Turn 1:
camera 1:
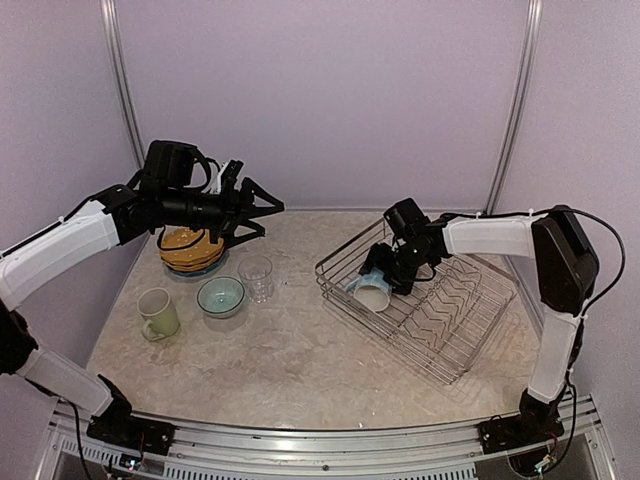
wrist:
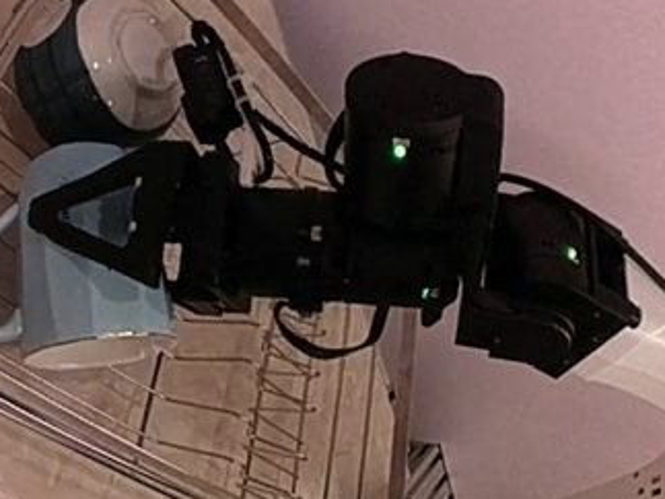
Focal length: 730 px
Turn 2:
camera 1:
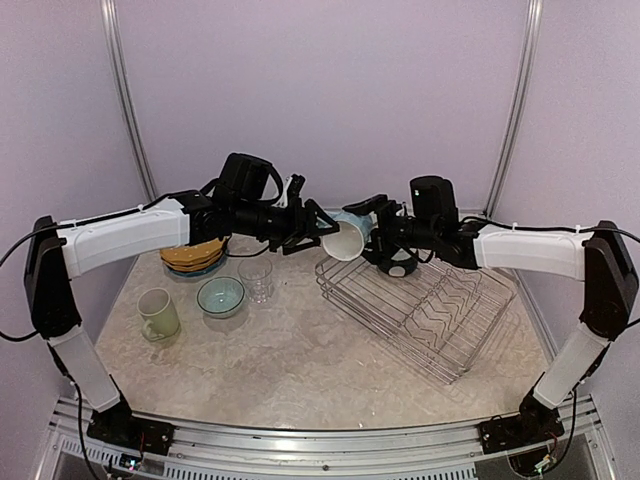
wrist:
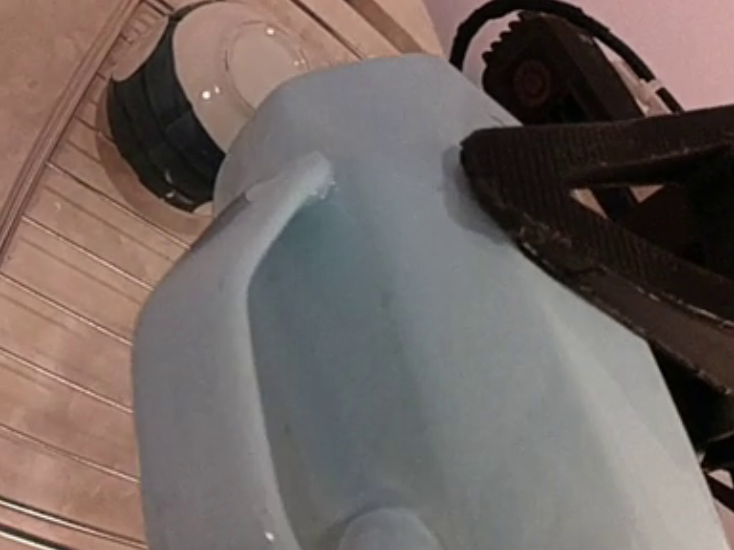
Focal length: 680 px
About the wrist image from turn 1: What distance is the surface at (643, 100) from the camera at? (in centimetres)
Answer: Maybe 67.9 centimetres.
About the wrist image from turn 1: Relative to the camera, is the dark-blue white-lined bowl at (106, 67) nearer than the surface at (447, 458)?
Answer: yes
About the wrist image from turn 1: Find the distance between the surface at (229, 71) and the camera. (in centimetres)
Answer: It's about 38.1 centimetres away.
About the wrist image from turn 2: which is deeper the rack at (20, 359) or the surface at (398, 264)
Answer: Probably the rack at (20, 359).
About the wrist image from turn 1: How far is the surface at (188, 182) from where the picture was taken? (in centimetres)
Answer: I'd estimate 33.2 centimetres.
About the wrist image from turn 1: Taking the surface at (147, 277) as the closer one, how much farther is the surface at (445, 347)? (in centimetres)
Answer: Estimated 51.3 centimetres.
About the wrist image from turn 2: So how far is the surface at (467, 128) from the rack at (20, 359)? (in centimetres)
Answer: That's roughly 25.2 centimetres.
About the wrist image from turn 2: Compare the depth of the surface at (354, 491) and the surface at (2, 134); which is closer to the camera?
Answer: That would be the surface at (354, 491).
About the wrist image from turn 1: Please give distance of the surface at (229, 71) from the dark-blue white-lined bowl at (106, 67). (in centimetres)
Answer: It comes to 7.6 centimetres.
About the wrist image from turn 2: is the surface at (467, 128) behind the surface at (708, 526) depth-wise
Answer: yes
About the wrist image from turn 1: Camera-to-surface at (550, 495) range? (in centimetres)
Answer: Roughly 81.2 centimetres.
